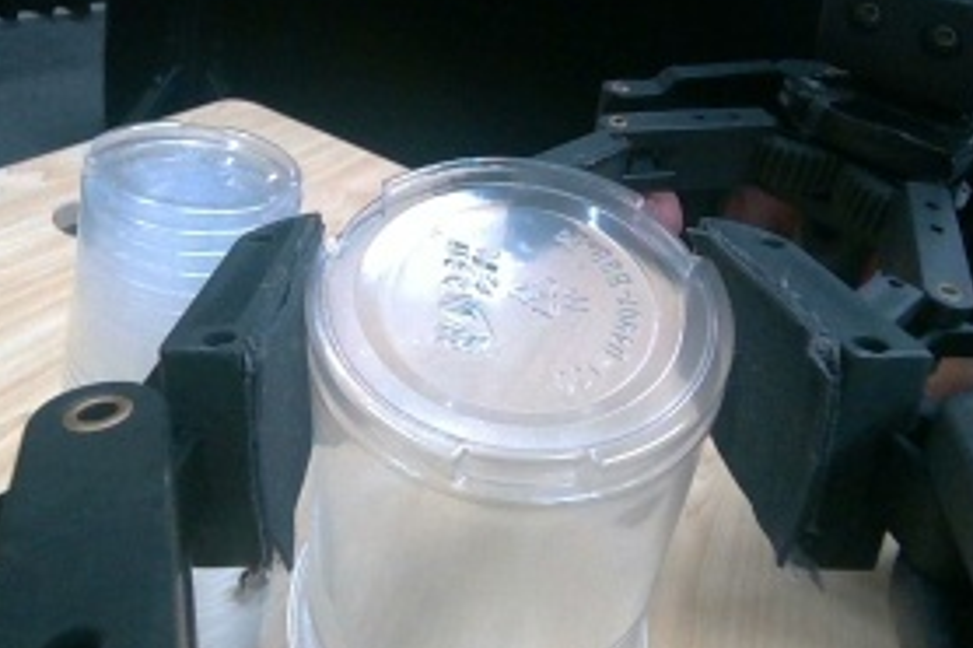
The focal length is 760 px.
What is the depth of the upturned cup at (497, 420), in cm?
8.5
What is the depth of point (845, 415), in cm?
7.3
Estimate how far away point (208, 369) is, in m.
0.072
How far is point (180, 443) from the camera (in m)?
0.074
